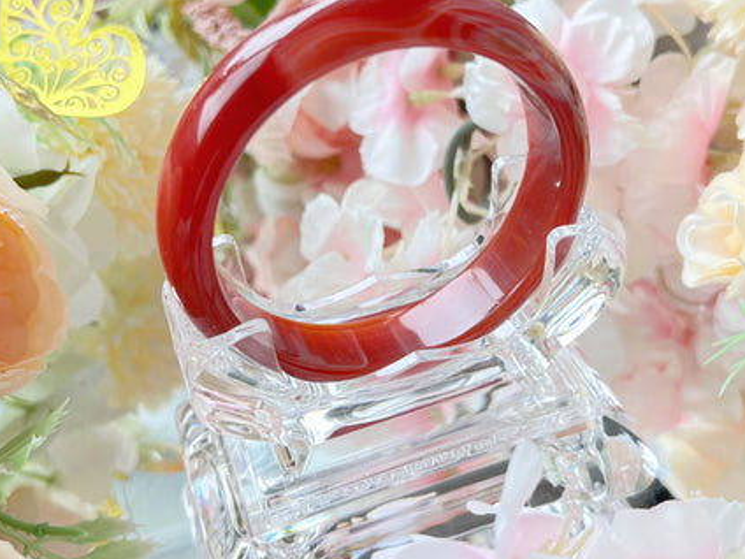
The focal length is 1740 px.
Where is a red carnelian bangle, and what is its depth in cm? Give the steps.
Location: (308, 62)
Edge pixels: (160, 248), (575, 94)
Apparent size = sqrt((575 - 160)**2 + (248 - 94)**2) = 443 px
True size ~ 7.4 cm
Distance from the camera = focal length * true size / apparent size = 1740 * 7.4 / 443 = 29.1 cm
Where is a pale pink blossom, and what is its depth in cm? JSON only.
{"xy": [536, 558], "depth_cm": 22.8}
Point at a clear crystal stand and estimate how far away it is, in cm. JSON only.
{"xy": [390, 484], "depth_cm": 30.9}
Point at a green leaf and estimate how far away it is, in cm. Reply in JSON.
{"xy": [14, 445], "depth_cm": 29.3}
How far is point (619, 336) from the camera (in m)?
0.376
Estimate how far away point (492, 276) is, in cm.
32.9
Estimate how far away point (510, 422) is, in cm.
31.1
